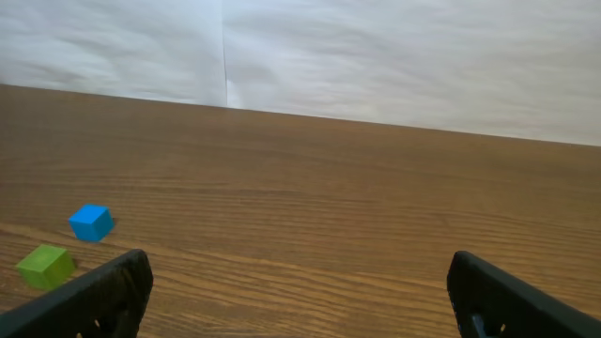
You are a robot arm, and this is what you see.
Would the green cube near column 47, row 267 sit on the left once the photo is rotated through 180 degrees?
no
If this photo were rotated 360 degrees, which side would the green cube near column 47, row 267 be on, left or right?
left
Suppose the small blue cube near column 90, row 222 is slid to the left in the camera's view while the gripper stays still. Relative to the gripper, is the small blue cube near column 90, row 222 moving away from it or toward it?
away from it
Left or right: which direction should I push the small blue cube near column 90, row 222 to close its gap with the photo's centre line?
right
